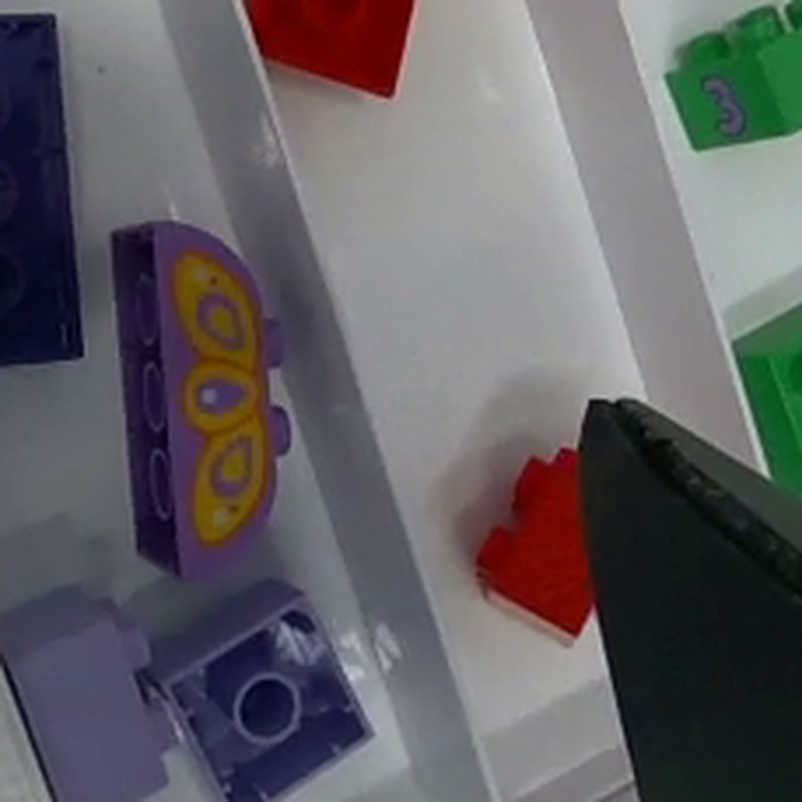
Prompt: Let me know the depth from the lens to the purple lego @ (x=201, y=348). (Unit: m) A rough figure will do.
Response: About 0.24 metres.

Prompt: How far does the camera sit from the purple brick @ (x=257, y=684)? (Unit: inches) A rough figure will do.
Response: About 10 inches.

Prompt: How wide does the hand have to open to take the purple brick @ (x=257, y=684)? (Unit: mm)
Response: About 31 millimetres.

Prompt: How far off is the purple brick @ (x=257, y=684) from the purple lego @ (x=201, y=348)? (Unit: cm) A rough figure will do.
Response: About 7 centimetres.

